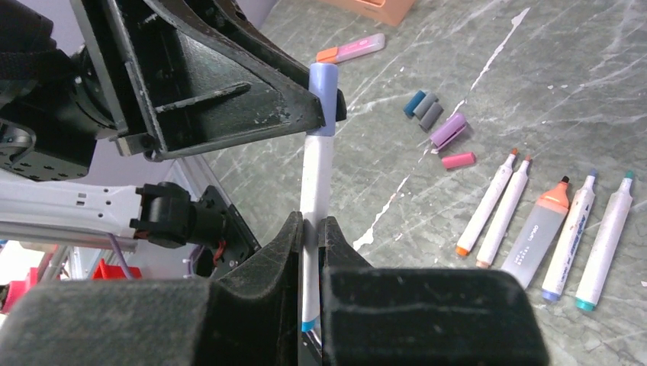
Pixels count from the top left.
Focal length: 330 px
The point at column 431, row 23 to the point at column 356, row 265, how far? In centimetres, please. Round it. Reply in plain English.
Straight-line distance, the point at column 431, row 23 to the point at column 356, row 265: 42 centimetres.
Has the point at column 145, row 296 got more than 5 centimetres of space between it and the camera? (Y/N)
N
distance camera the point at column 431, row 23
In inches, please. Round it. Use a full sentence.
The range from the camera to the point at column 431, row 23 is 16 inches.
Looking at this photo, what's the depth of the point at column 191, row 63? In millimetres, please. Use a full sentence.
The depth of the point at column 191, row 63 is 154 millimetres.
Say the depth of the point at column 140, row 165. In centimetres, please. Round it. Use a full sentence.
The range from the camera to the point at column 140, row 165 is 74 centimetres.
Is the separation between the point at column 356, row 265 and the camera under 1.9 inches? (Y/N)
N
